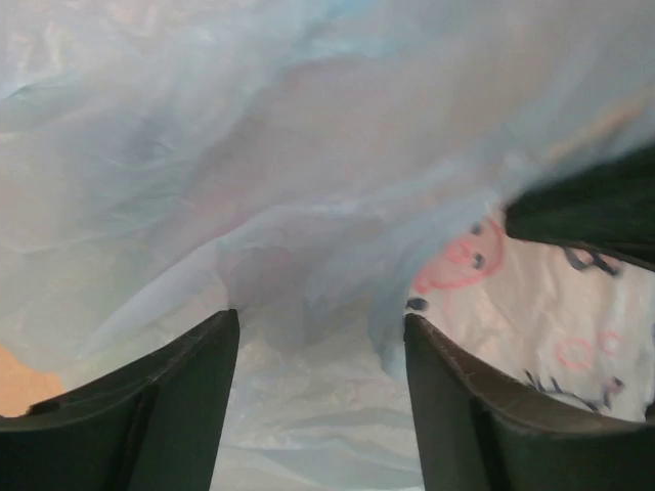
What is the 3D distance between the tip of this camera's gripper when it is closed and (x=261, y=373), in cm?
5.4

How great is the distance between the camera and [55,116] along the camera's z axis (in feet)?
0.617

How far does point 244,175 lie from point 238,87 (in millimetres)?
36

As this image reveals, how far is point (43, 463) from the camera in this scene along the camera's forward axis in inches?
2.01

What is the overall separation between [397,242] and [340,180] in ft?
0.117

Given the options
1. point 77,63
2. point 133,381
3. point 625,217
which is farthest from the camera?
point 77,63

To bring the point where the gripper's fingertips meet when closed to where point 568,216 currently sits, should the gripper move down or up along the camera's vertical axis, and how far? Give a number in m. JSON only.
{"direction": "up", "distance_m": 0.034}

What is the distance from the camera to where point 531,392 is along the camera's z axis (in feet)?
0.272

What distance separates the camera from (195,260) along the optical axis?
192 mm

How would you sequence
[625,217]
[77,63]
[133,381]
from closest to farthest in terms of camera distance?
[133,381]
[625,217]
[77,63]

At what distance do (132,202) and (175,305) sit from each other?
0.049 m

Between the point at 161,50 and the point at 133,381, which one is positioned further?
the point at 161,50

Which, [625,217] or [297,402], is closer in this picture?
[625,217]

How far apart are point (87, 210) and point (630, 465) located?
0.212m

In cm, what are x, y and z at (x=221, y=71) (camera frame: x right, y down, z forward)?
(-4.4, -7.2, 18.3)

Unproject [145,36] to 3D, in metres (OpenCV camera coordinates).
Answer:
(-0.073, -0.085, 0.180)

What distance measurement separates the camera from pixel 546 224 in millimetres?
124

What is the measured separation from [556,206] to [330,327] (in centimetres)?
9.9

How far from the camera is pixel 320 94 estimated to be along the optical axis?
18.7 cm

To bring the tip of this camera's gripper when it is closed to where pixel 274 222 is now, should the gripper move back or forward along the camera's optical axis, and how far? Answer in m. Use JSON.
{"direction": "forward", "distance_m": 0.035}

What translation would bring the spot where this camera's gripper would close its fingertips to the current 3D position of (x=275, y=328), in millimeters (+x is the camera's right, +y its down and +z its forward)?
(-19, 9, 37)

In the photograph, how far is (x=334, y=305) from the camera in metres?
0.179

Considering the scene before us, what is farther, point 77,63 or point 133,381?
point 77,63

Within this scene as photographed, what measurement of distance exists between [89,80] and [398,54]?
12.8 centimetres

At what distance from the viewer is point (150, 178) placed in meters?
0.195

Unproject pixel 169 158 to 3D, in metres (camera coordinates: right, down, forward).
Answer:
(-0.068, -0.038, 0.192)

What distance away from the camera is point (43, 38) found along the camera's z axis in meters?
0.179
